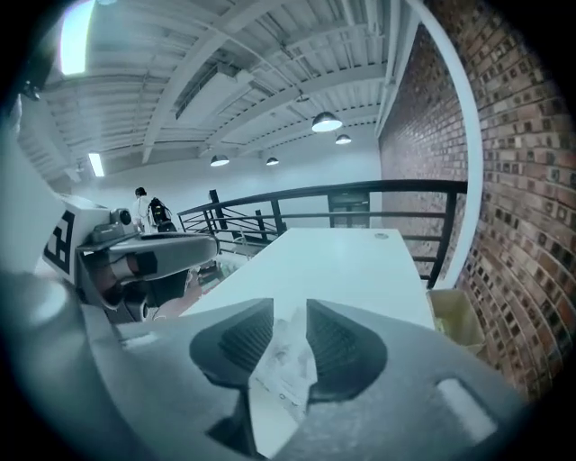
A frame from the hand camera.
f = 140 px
Give an estimate of the distance between the point at [311, 158] and the point at [280, 303]. In cm, please.
=> 619
Estimate the distance between the camera and the point at [280, 303]. In cm, please.
=> 32
I'd like to know the distance between the point at [184, 127] and the point at [312, 254]. In cm, please.
=> 402
The point at [312, 254] is less than 30 cm from camera, true? Write 1 for yes and 0 for no.
=> 0
Is the point at [311, 158] less than 1000 cm out from the lens? Write 1 for yes and 0 for no.
=> 1
please estimate depth for the point at [293, 330]
In cm, please.
=> 25
If you stretched a string from the point at [293, 330] straight to the point at [266, 132], how long would it be? In cm, please.
=> 545
